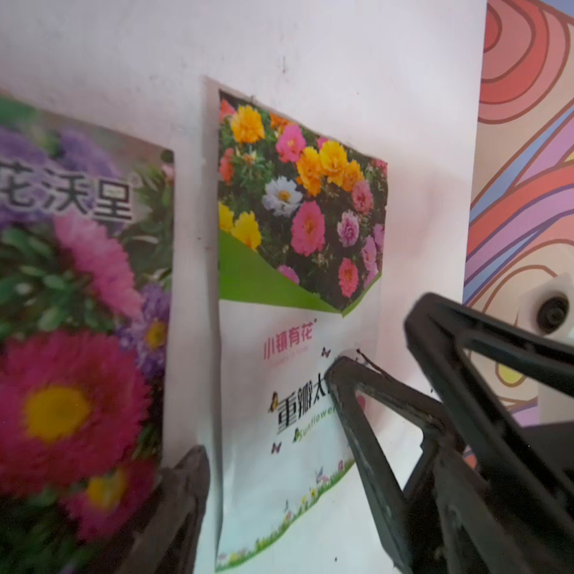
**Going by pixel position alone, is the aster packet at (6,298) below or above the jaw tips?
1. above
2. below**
1

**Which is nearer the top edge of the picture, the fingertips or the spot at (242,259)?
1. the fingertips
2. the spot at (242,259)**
2

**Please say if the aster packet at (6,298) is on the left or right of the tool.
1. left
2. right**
1

